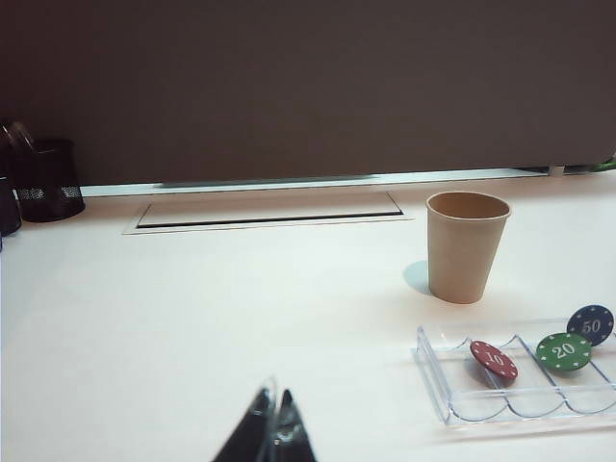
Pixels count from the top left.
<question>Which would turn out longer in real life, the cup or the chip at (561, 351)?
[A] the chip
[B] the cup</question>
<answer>[B] the cup</answer>
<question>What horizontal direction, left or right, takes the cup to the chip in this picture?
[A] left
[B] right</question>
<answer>[B] right</answer>
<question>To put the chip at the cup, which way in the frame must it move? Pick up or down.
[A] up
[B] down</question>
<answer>[A] up</answer>
